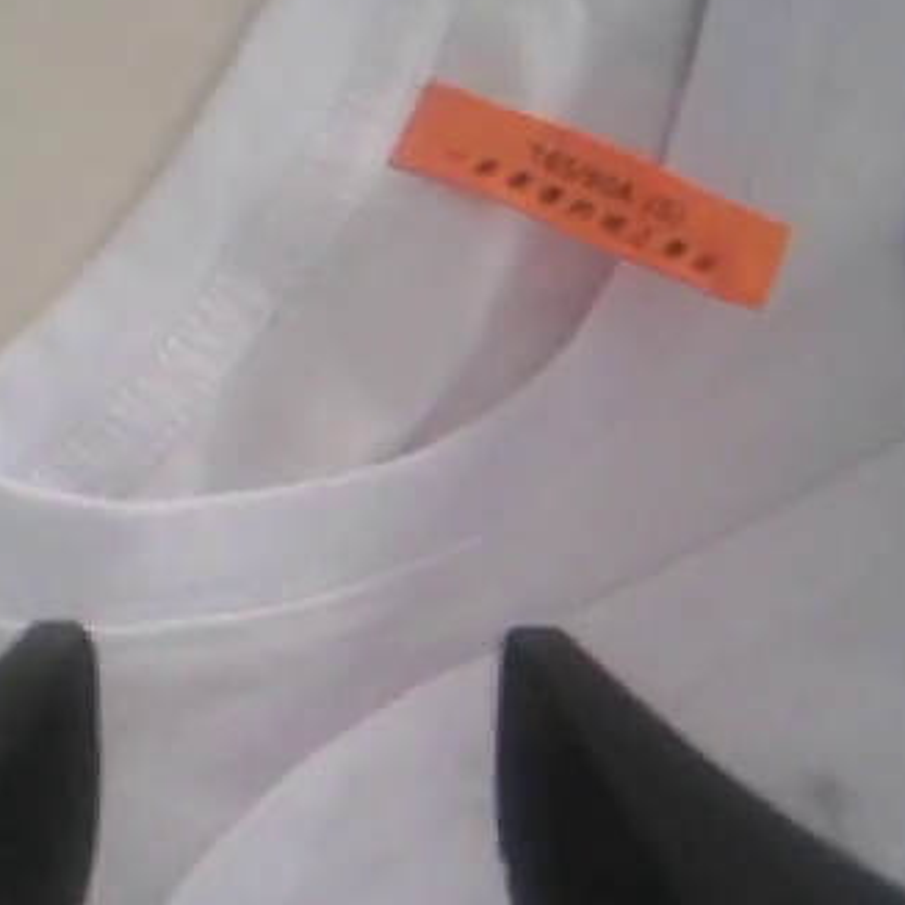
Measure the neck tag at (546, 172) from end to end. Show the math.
True size ≈ 5.7 cm
Endpoints: (409, 117), (778, 267)
Size in pixels = sqrt((778 - 409)^2 + (267 - 117)^2) = 398 px
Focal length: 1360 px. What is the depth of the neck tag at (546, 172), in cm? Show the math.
Distance from the camera = focal length * true size / size in pixels = 1360 * 5.7 / 398 = 19.5 cm
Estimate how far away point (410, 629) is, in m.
0.200
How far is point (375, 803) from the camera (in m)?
0.197
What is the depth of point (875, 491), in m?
0.225
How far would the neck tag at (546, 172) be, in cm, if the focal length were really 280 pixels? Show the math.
Distance from the camera = focal length * true size / size in pixels = 280 * 5.7 / 398 = 4.0 cm
